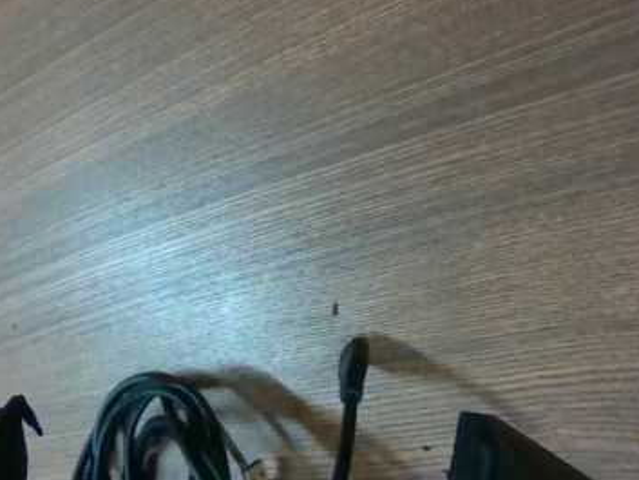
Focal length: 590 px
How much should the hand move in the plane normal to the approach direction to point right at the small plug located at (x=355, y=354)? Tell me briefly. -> It's 5.1cm right and 10.2cm down in the gripper's frame.
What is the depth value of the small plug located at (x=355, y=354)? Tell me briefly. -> Roughly 28.1cm.
